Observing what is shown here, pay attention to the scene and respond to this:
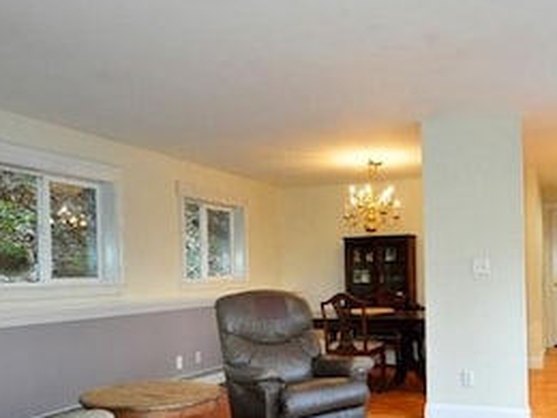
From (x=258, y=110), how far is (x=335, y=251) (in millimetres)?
3840

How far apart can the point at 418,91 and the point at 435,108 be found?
0.48m

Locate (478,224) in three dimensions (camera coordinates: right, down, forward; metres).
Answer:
(1.54, 0.12, 4.39)

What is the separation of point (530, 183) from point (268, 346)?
13.0 ft

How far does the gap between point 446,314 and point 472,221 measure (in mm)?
740

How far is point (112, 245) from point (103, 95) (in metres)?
1.75

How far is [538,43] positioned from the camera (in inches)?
121

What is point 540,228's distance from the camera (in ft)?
25.8

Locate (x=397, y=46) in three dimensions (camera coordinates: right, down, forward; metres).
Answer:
(0.63, -0.83, 3.13)

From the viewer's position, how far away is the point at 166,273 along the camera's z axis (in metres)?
6.09

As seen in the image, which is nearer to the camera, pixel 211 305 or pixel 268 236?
pixel 211 305

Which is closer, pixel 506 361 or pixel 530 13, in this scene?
pixel 530 13

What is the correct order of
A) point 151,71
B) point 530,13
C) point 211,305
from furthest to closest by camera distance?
point 211,305, point 151,71, point 530,13

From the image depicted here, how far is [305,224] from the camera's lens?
818 cm

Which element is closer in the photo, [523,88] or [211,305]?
[523,88]

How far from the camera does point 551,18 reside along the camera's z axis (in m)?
2.76

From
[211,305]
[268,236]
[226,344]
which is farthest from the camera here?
[268,236]

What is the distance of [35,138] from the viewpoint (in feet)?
15.7

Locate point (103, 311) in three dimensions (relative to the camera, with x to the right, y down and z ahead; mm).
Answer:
(-1468, 901, 5137)

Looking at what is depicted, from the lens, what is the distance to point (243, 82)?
149 inches

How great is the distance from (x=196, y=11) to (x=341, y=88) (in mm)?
1335

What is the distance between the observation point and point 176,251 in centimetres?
626

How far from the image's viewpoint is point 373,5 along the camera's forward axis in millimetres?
2669
